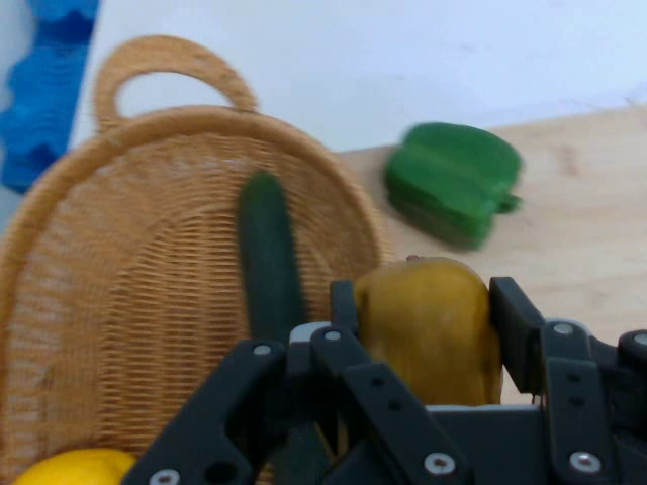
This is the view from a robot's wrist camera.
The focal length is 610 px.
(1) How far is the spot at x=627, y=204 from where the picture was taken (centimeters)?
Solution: 41.9 cm or so.
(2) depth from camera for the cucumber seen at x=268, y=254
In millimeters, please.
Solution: 397 mm or so.
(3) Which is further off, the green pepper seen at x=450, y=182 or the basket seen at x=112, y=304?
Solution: The basket, I'd say.
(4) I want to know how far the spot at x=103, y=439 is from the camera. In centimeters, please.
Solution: 41.6 cm from the camera.
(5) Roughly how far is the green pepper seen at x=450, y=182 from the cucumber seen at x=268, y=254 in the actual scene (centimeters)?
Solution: Around 12.5 cm.
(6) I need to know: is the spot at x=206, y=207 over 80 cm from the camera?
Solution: nope
